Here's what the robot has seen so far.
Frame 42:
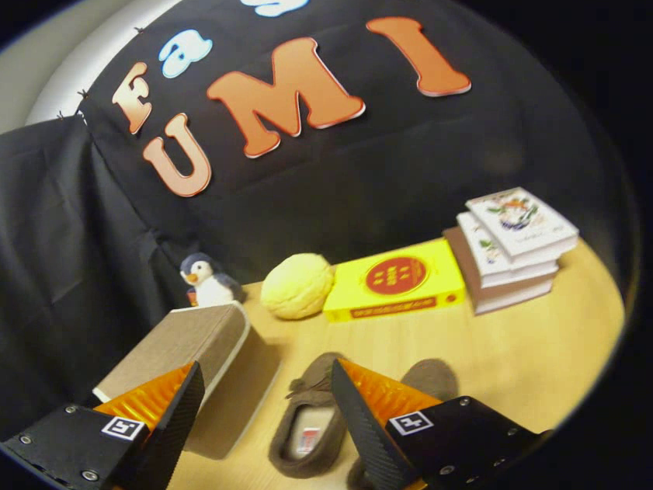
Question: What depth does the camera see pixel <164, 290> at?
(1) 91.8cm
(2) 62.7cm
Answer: (1) 91.8cm

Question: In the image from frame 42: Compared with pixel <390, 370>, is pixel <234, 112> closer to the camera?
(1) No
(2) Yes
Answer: (1) No

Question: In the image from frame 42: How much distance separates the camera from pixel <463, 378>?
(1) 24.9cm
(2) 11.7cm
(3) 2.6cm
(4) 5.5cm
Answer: (1) 24.9cm

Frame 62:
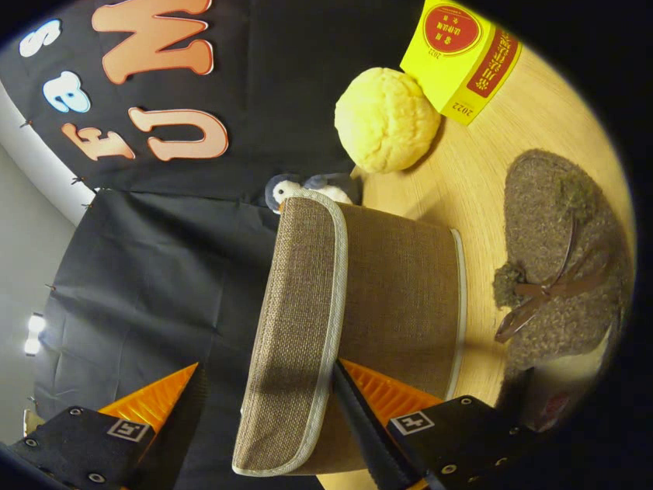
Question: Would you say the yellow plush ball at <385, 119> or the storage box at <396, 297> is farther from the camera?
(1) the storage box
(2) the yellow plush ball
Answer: (2) the yellow plush ball

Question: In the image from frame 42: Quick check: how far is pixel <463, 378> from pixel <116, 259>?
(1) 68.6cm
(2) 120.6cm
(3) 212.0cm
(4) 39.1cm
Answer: (2) 120.6cm

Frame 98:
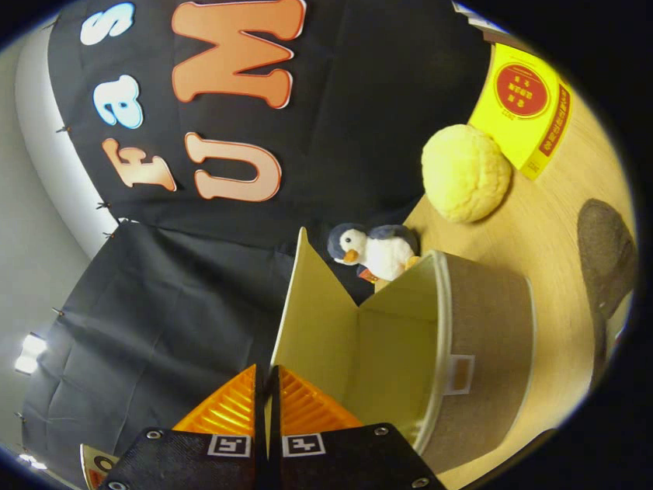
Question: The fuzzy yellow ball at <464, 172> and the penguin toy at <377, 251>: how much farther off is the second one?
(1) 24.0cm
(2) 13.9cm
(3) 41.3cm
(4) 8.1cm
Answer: (1) 24.0cm

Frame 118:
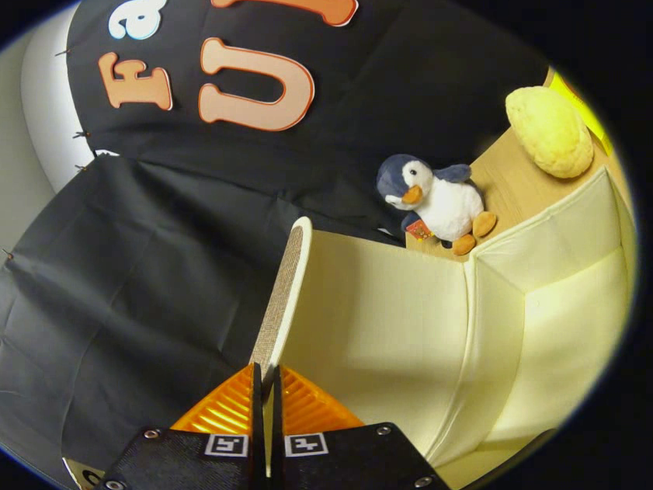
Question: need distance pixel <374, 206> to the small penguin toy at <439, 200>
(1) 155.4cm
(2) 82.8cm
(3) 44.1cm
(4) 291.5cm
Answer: (3) 44.1cm

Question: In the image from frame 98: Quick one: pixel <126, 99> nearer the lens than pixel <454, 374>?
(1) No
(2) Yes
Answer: (1) No

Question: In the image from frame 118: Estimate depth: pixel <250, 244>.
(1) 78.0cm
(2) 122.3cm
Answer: (1) 78.0cm

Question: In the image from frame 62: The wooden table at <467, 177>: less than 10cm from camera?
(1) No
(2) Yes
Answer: (1) No

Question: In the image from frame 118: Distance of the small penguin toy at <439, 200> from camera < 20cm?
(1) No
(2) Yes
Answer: (1) No

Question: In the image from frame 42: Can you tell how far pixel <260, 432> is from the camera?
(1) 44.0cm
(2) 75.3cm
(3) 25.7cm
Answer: (3) 25.7cm

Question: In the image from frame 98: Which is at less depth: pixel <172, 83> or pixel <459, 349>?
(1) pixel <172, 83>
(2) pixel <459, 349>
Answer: (2) pixel <459, 349>

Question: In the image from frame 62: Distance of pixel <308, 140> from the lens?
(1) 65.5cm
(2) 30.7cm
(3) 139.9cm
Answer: (1) 65.5cm

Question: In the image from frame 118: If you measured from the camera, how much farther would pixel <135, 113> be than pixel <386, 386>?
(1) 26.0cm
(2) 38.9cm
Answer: (2) 38.9cm

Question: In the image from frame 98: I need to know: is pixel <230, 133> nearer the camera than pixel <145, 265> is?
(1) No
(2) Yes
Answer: (2) Yes

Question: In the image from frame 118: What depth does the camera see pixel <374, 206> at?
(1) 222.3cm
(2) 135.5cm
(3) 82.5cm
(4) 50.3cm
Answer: (3) 82.5cm

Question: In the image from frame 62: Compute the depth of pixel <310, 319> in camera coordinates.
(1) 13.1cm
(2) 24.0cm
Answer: (1) 13.1cm

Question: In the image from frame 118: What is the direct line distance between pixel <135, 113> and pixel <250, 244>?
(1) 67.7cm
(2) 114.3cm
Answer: (1) 67.7cm

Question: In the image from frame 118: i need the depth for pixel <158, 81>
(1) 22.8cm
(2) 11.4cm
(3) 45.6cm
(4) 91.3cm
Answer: (3) 45.6cm

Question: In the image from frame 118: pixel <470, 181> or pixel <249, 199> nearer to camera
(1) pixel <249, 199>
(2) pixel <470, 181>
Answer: (2) pixel <470, 181>

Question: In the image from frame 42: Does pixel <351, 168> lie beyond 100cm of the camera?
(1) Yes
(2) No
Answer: (2) No

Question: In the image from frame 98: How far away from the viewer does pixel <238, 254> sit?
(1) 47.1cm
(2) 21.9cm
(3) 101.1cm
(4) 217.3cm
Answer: (3) 101.1cm

